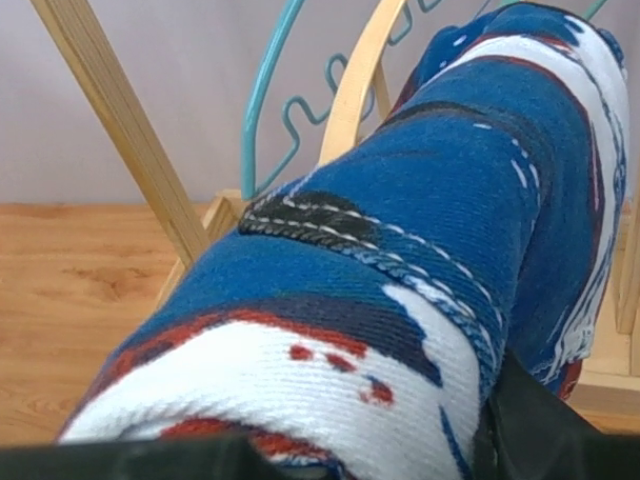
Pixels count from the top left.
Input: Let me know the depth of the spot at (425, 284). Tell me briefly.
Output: That's 10.4 cm.
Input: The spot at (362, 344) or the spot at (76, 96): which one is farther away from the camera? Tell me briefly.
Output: The spot at (76, 96) is the farther one.
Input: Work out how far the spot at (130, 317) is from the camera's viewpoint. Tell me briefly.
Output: 91.7 cm.
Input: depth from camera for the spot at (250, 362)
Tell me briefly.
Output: Estimated at 8.8 cm.
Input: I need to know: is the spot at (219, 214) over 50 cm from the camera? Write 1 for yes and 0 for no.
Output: 1
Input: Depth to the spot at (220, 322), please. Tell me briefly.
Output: I'd estimate 9.7 cm.
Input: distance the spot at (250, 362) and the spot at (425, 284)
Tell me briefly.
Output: It comes to 3.1 cm.
